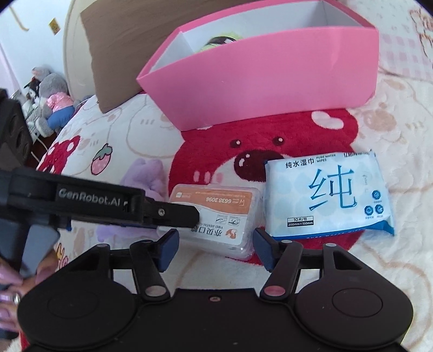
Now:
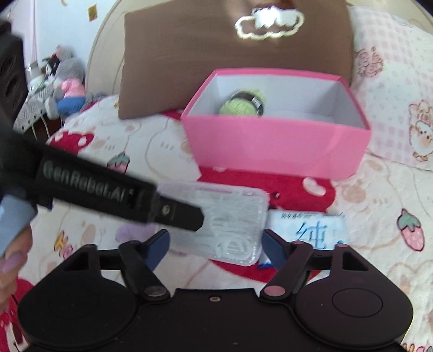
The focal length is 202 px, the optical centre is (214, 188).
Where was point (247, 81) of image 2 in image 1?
[217, 27]
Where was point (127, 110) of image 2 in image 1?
[105, 100]
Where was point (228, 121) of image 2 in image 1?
[188, 62]
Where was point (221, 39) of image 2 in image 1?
out of view
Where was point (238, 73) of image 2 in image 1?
[203, 22]
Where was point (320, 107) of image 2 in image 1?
hidden
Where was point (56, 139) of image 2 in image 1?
[49, 153]
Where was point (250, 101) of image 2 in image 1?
[223, 43]
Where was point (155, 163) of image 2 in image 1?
[136, 144]
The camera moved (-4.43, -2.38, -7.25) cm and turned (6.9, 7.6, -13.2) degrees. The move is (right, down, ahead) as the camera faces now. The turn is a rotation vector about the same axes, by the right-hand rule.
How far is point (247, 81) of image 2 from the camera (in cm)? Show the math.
Same point in image 1: (217, 27)
Lens distortion: too large to triangulate
Depth ≈ 40.0 cm
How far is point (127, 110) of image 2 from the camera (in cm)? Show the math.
Same point in image 1: (105, 100)
Lens distortion: too large to triangulate
Depth ≈ 51.1 cm
